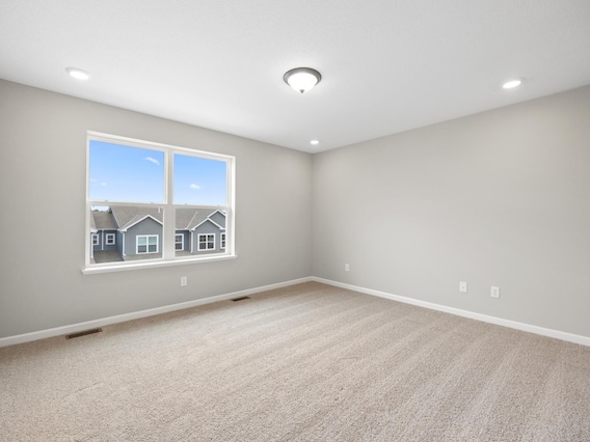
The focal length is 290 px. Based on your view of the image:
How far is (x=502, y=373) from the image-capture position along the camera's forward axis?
7.49ft

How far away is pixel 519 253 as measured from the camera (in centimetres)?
319

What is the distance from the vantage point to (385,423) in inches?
67.3

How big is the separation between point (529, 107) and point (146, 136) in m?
4.38

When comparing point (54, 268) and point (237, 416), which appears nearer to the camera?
point (237, 416)

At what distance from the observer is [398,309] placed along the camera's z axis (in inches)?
151

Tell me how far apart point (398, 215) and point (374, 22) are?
2.84 m

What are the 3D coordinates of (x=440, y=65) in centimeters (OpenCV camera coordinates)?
(122, -130, 243)

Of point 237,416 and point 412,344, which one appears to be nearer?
point 237,416

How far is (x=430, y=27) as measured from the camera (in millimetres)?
1953

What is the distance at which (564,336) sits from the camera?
290 cm

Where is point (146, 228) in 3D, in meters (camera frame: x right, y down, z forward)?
(-1.90, 0.10, 3.69)

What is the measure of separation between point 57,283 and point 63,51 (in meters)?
2.19

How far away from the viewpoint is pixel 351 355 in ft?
8.42

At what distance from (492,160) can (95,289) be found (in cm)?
474

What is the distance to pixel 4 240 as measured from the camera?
8.76 feet

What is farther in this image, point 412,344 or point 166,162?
point 166,162

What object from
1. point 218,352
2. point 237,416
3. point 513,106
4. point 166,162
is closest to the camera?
point 237,416

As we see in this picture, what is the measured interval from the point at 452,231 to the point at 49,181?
4594 millimetres

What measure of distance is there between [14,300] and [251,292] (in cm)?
276

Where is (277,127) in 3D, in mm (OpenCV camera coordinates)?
(-243, -1317, 4057)

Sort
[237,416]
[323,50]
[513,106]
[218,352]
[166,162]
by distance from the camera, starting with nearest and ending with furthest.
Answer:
[237,416] → [323,50] → [218,352] → [513,106] → [166,162]

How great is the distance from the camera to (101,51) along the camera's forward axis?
7.37ft
